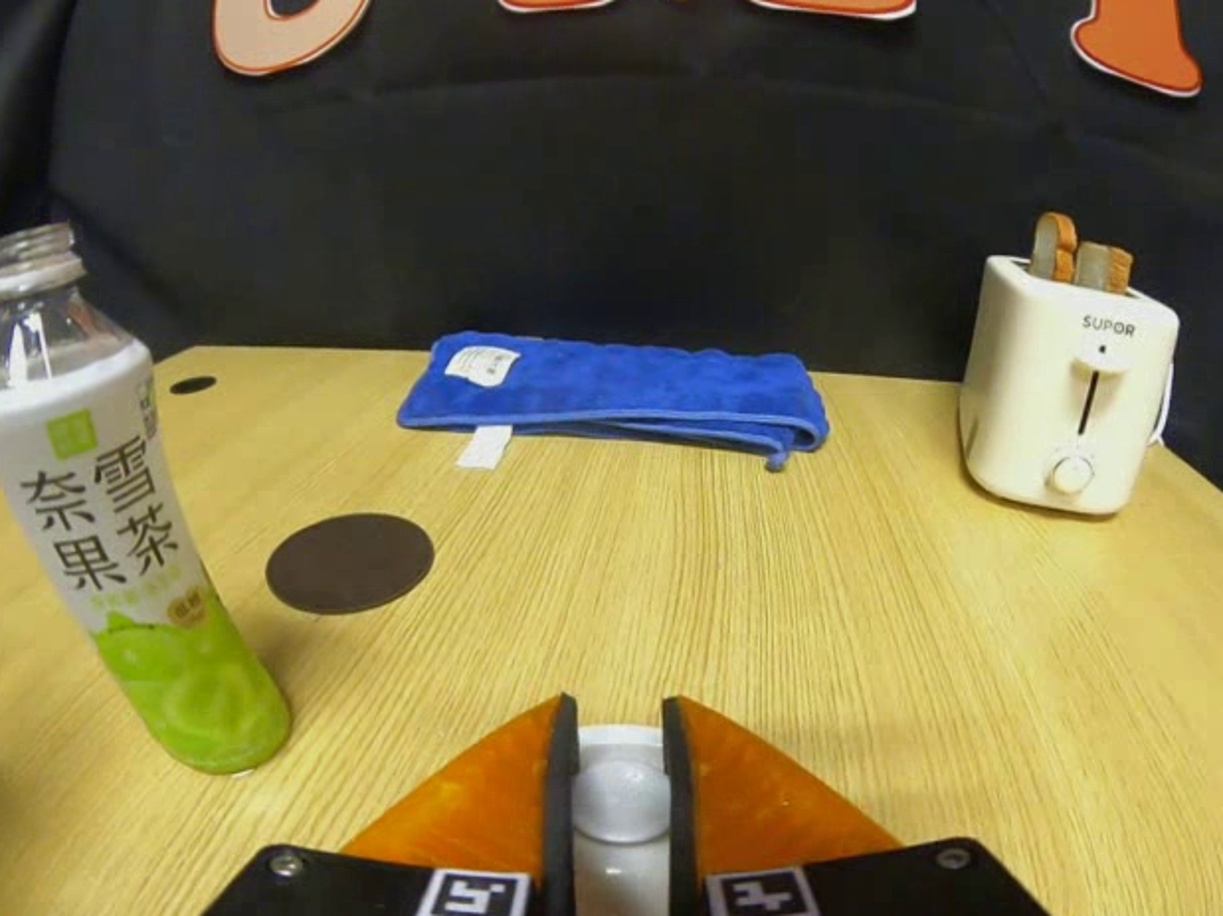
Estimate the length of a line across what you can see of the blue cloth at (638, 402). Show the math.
Real span: about 35.5 cm
Opposite edges: (404, 401), (824, 403)
Apparent span = sqrt((824 - 404)^2 + (403 - 401)^2) = 420 px
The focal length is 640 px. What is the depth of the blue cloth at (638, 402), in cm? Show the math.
Distance = focal length * real span / apparent span = 640 * 35.5 / 420 = 54.1 cm
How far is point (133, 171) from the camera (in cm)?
60.5
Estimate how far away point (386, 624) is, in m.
0.274
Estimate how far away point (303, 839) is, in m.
0.153
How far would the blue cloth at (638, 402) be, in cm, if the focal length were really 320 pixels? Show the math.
Distance = focal length * real span / apparent span = 320 * 35.5 / 420 = 27.0 cm
